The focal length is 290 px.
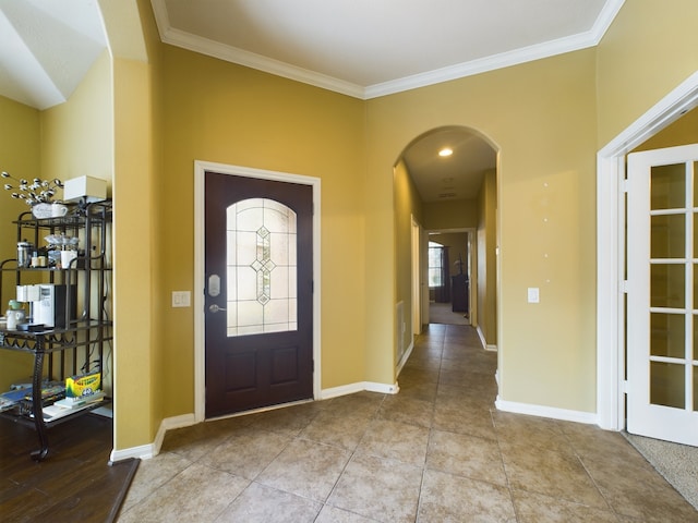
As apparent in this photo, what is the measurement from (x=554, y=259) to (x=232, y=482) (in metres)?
2.83

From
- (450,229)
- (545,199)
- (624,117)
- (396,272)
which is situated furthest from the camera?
(450,229)

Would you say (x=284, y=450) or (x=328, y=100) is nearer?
(x=284, y=450)

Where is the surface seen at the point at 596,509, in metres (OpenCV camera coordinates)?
(1.29, 1.30, 1.53)

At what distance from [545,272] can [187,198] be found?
9.91 feet

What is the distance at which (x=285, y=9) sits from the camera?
6.81 ft

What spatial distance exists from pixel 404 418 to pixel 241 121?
2907mm

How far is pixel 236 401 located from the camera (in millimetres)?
2504

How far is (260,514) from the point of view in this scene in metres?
1.49

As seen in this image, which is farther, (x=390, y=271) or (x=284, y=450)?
(x=390, y=271)

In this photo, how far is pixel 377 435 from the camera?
2.22m

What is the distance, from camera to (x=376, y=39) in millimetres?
2361

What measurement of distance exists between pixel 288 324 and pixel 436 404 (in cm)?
157

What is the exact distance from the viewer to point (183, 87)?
236 centimetres

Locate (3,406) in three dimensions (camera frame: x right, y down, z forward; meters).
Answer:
(-2.46, 1.04, 2.09)

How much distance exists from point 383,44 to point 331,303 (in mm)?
2299

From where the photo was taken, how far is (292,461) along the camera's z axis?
191cm

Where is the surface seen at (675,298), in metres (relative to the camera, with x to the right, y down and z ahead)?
(2.29, 0.26, 2.05)

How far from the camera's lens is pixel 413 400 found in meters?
2.81

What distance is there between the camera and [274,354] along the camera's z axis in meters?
2.66

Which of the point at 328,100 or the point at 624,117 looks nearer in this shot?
the point at 624,117

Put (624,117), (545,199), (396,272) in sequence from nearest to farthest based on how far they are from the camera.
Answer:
1. (624,117)
2. (545,199)
3. (396,272)

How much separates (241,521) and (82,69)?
3.52 metres
